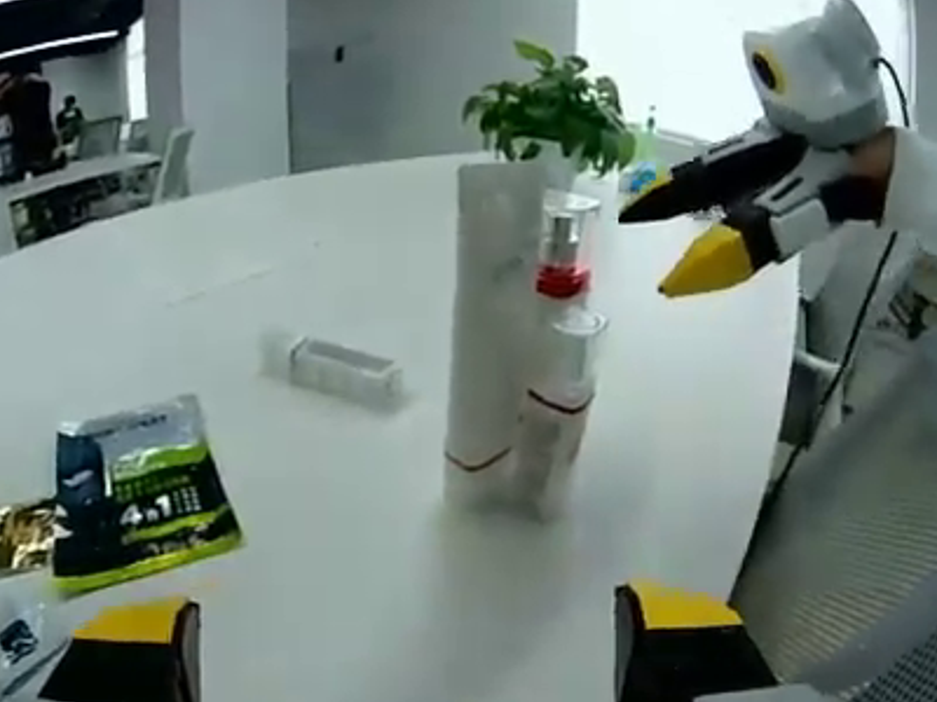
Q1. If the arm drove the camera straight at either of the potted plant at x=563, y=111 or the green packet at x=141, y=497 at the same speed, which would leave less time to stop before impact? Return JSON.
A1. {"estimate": "the green packet"}

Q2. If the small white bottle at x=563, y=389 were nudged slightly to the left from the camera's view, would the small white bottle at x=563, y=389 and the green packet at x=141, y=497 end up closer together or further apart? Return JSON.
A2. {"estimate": "closer together"}

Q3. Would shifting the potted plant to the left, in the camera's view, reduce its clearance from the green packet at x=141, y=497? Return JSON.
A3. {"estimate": "yes"}

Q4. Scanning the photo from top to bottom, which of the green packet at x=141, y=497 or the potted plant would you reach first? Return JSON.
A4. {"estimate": "the potted plant"}

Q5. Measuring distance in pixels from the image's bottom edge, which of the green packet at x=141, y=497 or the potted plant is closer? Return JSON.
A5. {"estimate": "the green packet"}

